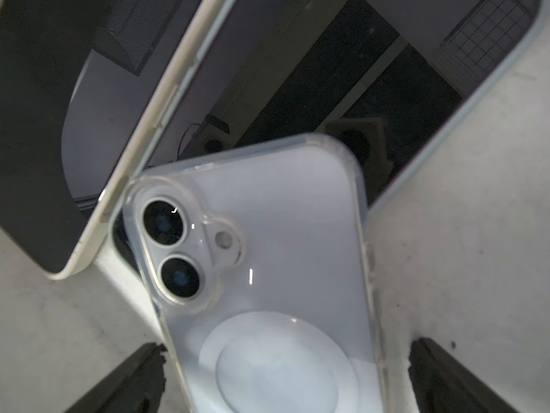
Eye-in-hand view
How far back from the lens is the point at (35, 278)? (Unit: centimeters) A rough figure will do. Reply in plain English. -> It's 13 centimeters away.
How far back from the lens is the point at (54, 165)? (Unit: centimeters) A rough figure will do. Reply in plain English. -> It's 11 centimeters away.
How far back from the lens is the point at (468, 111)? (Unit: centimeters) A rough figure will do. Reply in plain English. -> It's 7 centimeters away.
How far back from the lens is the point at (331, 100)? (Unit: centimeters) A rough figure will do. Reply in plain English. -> It's 8 centimeters away.
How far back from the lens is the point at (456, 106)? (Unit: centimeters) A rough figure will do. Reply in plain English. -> It's 7 centimeters away.
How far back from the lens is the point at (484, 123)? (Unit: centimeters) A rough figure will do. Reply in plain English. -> It's 8 centimeters away.
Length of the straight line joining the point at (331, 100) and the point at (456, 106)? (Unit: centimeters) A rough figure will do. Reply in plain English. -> Approximately 4 centimeters.
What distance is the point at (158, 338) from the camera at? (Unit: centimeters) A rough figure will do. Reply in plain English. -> Looks like 12 centimeters.
